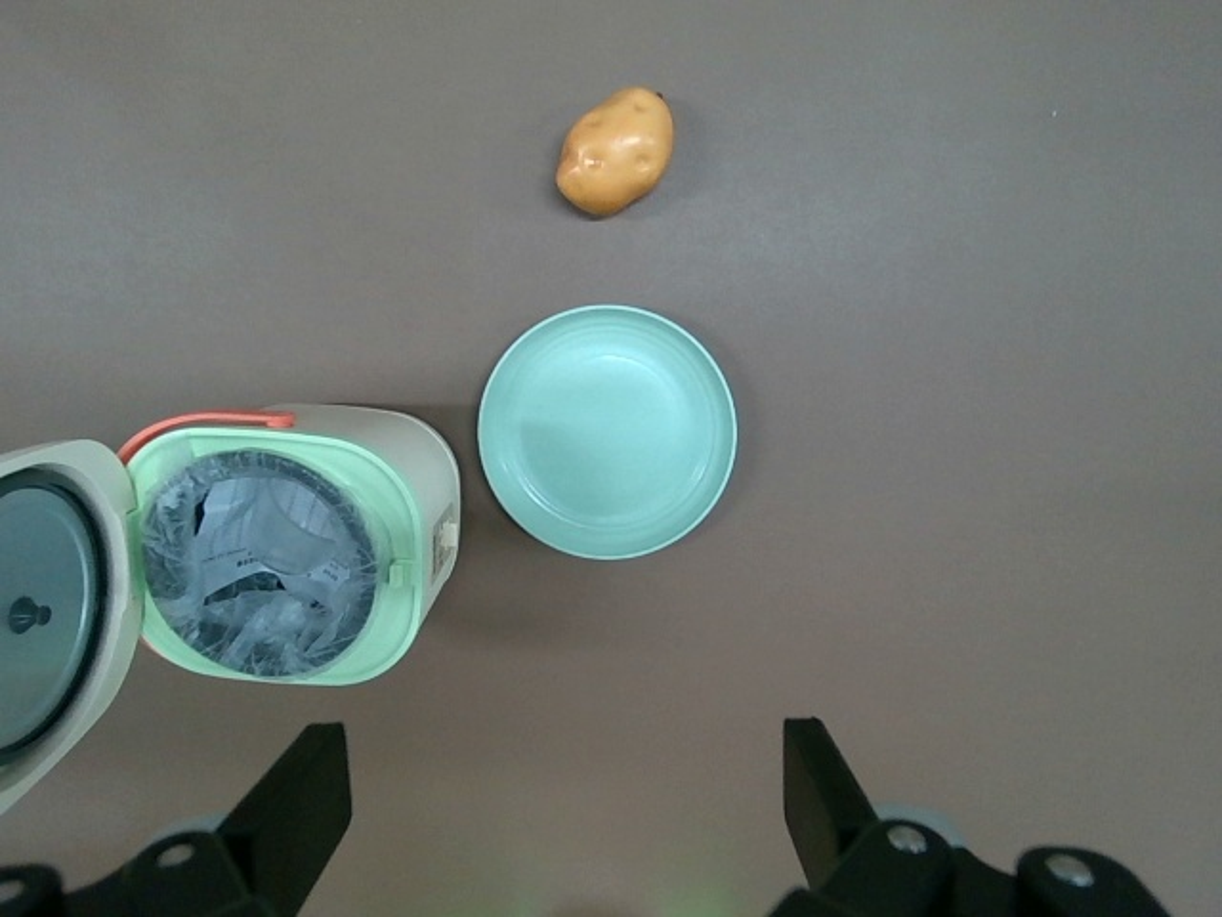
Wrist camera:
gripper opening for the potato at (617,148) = 9 cm.
